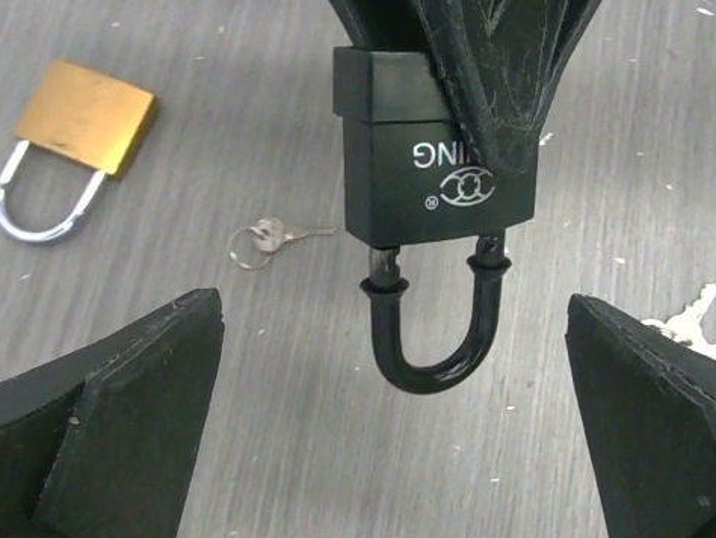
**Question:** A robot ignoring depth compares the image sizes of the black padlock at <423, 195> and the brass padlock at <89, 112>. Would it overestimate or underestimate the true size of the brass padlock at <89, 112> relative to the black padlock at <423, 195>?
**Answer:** underestimate

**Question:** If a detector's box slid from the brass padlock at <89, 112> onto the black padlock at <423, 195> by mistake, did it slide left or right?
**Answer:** right

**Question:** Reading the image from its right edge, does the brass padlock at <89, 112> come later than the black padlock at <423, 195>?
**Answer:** yes

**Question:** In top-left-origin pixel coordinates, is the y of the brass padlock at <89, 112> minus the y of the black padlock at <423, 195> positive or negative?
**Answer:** negative

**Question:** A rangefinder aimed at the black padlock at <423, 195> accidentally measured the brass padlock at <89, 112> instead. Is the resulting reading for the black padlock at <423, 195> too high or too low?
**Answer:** too high

